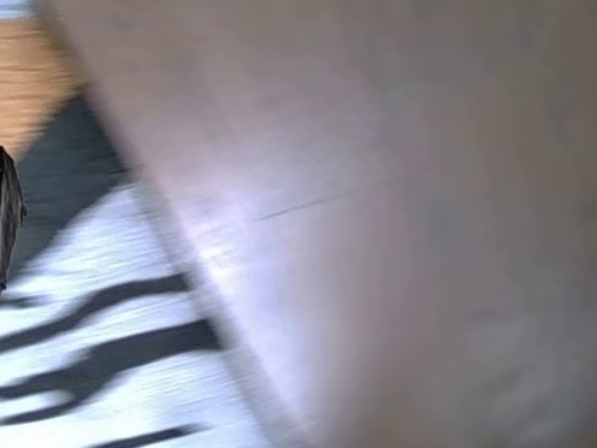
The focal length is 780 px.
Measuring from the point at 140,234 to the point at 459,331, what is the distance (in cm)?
30.6

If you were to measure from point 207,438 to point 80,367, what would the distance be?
0.513 ft

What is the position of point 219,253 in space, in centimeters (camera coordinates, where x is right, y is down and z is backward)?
(-7.4, 2.7, -70.9)

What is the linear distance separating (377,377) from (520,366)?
13.4 centimetres

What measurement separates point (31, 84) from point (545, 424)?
0.571 metres

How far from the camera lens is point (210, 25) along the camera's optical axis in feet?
1.999

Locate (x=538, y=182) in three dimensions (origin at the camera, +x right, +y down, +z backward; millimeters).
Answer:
(193, -34, -641)

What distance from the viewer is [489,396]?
75.4cm

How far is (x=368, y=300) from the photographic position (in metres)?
0.716

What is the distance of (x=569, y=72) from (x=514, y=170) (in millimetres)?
87

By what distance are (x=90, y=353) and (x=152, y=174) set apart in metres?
0.215

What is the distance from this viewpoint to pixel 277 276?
71.5 centimetres

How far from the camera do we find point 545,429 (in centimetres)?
76.3

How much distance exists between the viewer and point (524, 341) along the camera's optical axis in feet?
2.352

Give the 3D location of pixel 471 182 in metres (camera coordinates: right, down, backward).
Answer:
(0.141, -0.034, -0.648)

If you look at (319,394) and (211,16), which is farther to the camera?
(319,394)

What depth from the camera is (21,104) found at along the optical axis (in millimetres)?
648

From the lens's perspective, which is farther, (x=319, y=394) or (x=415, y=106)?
(x=319, y=394)

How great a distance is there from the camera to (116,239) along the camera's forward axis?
2.312ft

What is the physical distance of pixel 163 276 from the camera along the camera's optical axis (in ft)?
2.374
